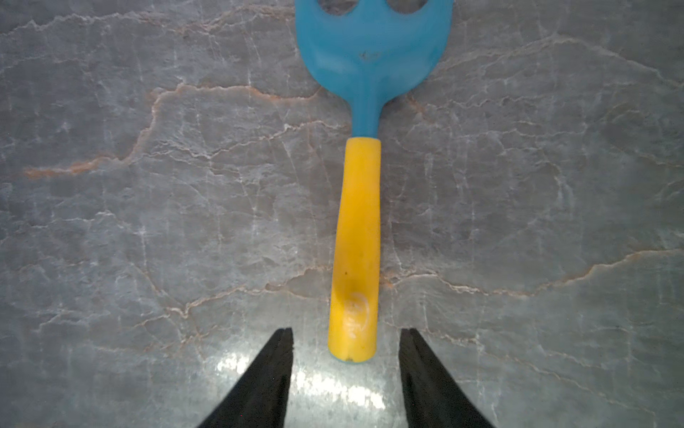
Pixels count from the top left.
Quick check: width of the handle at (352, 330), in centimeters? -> About 2.1 cm, judging by the image.
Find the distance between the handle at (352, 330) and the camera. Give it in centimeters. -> Close to 11.2 cm.
